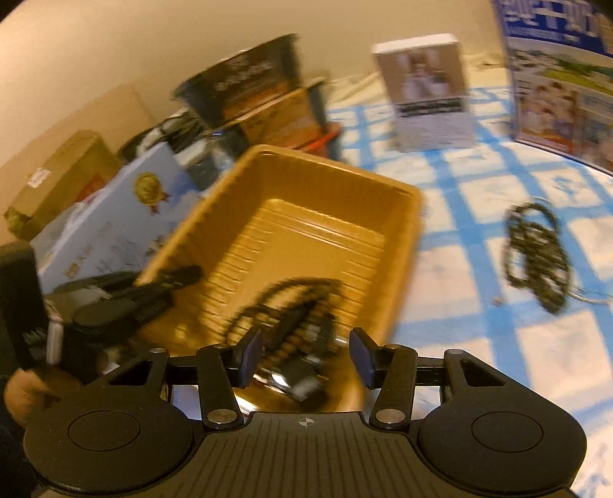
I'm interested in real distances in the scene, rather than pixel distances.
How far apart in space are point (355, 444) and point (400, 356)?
4.3 cm

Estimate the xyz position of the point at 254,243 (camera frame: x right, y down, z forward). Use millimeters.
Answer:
(-59, -25, 330)

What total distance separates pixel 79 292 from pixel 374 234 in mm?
315

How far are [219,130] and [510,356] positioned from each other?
42.9 cm

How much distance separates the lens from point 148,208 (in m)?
0.32

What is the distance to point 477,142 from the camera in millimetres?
384

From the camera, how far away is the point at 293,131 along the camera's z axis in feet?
1.27

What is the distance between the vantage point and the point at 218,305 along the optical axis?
0.29 m

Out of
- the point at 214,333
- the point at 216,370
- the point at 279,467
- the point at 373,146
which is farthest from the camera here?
the point at 373,146

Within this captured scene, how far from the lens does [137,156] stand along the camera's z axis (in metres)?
0.90

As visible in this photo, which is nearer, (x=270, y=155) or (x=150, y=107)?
(x=270, y=155)

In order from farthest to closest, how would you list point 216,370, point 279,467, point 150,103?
point 150,103 → point 216,370 → point 279,467

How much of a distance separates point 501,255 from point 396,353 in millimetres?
234

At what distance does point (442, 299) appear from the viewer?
0.24 meters

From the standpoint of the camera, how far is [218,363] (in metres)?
0.08

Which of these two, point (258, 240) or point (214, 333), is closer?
point (214, 333)

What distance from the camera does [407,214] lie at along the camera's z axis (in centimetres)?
28.0

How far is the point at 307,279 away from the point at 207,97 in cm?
27.7

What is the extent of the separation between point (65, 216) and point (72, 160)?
1.309 ft

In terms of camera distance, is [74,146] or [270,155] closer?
[270,155]

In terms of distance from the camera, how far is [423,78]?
0.33 metres

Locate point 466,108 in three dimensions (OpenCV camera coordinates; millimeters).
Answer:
(247, -239, 340)

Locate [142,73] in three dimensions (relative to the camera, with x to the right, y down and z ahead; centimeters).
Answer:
(-80.6, -95.0, 101.1)
